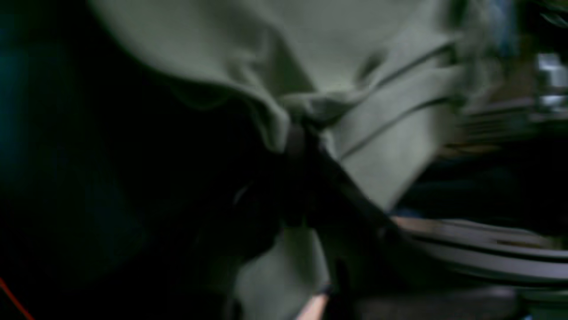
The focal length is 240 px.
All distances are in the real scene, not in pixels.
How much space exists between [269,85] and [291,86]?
15 millimetres

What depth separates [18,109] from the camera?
0.071 metres

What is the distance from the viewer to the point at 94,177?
85mm

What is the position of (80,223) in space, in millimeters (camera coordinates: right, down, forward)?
(-73, 21, 83)

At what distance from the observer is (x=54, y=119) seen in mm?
76

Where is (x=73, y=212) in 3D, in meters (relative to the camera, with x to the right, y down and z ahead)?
(-0.074, 0.017, 0.082)

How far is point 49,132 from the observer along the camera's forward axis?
77 millimetres

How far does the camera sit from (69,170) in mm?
81

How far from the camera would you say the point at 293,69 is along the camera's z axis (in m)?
0.143

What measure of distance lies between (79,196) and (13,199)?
0.016 meters

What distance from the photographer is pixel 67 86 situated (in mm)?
78

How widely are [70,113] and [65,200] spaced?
29 millimetres

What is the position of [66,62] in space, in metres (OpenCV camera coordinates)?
(-0.073, -0.033, 0.078)

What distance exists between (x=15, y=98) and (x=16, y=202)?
32 millimetres

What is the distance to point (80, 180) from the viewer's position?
0.083 m

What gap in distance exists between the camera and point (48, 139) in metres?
0.077
